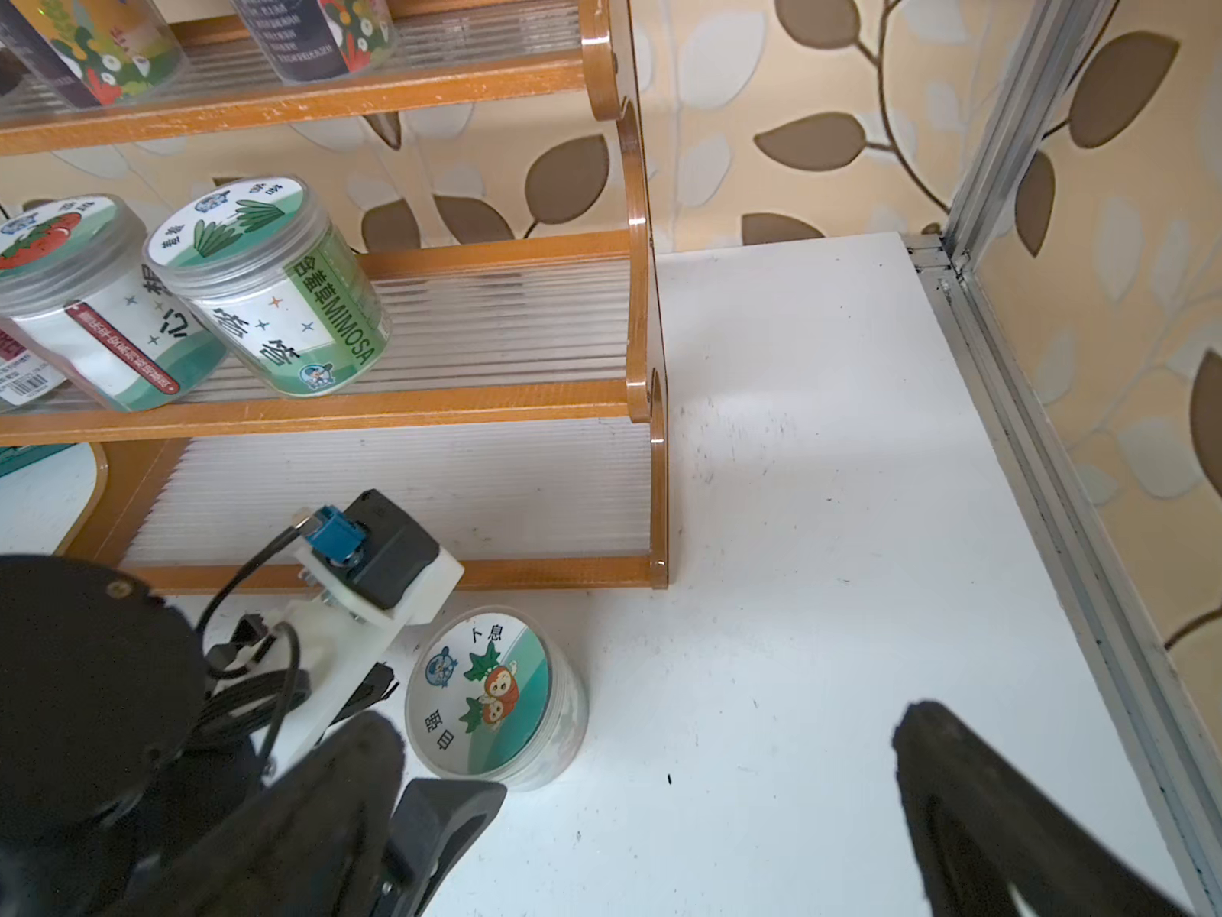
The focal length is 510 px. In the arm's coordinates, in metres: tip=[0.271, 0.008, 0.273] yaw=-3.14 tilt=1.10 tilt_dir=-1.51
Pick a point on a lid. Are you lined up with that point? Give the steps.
Lid: at (480, 676)
Going straight down, the gripper lands at: (689, 818)
Offset right in the picture ≈ -0.107 m
Offset up in the picture ≈ 0.055 m
Picture right, in the arm's axes = (cos(yaw), sin(yaw)) = (cos(-3.14), sin(-3.14)) = (-1.000, -0.002)
Picture up, in the arm's axes = (-sin(yaw), cos(yaw)) = (0.002, -1.000)
Move = offset right × picture right + offset up × picture up = -0.107 × (-1.000, -0.002) + 0.055 × (0.002, -1.000) = (0.107, -0.055) m
Goal = tip + move = (0.271, 0.008) + (0.107, -0.055) = (0.378, -0.047) m
Distance to move = √(0.107² + (-0.055)²) = 0.120 m
Lined up (within 0.02 m)? 0.120 ≥ 0.02, so no
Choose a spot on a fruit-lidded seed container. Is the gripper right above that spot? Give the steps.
Fruit-lidded seed container: at (57, 275)
Going straight down, the gripper lands at: (689, 818)
Offset right in the picture ≈ -0.298 m
Offset up in the picture ≈ 0.196 m
Picture right, in the arm's axes = (cos(yaw), sin(yaw)) = (cos(-3.14), sin(-3.14)) = (-1.000, -0.002)
Picture up, in the arm's axes = (-sin(yaw), cos(yaw)) = (0.002, -1.000)
Move = offset right × picture right + offset up × picture up = -0.298 × (-1.000, -0.002) + 0.196 × (0.002, -1.000) = (0.298, -0.195) m
Goal = tip + move = (0.271, 0.008) + (0.298, -0.195) = (0.569, -0.187) m
Distance to move = √(0.298² + (-0.195)²) = 0.356 m
Lined up (within 0.02 m)? 0.356 ≥ 0.02, so no
